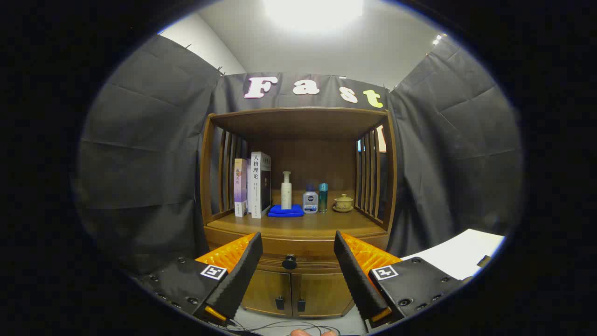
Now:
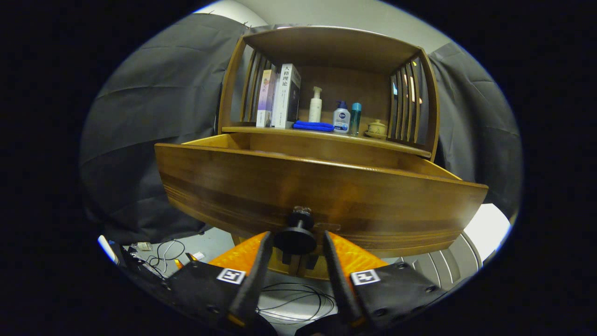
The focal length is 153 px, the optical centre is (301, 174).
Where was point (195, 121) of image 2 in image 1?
[176, 191]
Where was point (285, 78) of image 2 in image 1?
[255, 169]
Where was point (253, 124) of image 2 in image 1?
[232, 212]
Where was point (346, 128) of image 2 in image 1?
[315, 208]
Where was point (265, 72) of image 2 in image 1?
[236, 159]
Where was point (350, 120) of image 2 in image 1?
[319, 200]
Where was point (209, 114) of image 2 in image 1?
[188, 185]
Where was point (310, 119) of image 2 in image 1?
[283, 205]
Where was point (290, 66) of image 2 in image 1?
[259, 155]
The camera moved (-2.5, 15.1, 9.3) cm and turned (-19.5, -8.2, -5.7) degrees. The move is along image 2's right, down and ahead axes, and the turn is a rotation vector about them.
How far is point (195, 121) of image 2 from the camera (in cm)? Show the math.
Match in image 1: (176, 191)
Lens distortion: too large to triangulate
Depth by eye ≈ 67.9 cm
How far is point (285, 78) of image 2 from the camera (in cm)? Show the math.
Match in image 1: (255, 169)
Lens distortion: too large to triangulate
Depth by eye ≈ 40.3 cm
